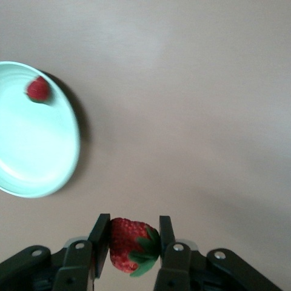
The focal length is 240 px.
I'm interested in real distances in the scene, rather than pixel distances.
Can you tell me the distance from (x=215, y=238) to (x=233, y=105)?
0.622ft

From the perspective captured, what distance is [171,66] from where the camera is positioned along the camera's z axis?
0.976 ft

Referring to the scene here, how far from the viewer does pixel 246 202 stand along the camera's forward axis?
1.028 feet

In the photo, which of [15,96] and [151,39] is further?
[15,96]

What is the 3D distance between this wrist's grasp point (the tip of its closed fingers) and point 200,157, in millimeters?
178

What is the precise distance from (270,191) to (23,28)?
0.403m

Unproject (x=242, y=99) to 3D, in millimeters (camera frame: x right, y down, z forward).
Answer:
(120, -57, 287)

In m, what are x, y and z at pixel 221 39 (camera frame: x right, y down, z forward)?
(0.091, -0.126, 0.278)

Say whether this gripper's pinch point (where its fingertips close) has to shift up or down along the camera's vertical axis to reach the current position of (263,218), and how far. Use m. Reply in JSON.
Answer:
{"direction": "down", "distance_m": 0.035}

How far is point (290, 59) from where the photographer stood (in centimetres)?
26.6

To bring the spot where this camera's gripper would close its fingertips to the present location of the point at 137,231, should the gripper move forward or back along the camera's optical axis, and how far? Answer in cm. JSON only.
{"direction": "back", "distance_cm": 2.7}

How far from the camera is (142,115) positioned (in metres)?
0.320

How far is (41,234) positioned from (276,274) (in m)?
0.379

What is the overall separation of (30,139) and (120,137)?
0.146 m

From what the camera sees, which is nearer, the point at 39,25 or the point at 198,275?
the point at 198,275

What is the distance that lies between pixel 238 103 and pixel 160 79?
0.335 ft

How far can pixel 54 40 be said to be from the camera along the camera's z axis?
0.324m

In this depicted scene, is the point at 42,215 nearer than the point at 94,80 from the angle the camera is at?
No

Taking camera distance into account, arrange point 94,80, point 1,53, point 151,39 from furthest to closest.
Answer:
point 1,53 → point 94,80 → point 151,39

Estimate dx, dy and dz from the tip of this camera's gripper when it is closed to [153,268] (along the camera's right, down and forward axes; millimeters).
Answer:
(21, 133, 209)

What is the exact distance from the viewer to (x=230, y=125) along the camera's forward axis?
29.7cm

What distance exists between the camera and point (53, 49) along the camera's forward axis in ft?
1.075

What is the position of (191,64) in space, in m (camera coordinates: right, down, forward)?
(0.057, -0.101, 0.292)

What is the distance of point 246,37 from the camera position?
271mm

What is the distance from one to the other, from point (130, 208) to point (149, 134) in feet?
0.390

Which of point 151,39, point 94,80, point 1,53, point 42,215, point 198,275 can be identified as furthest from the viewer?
point 42,215

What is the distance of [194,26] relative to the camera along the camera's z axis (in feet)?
0.923
